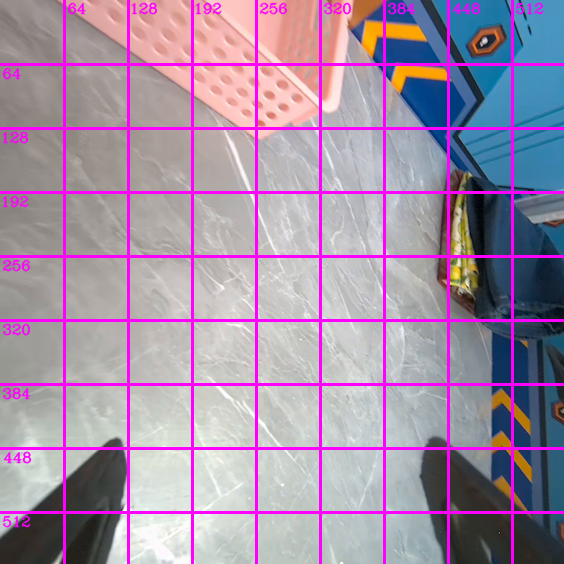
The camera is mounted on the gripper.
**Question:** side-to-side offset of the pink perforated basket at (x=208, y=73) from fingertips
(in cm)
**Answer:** Left 4.5 cm

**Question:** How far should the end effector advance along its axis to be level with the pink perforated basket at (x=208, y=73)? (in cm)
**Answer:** 20.1 cm

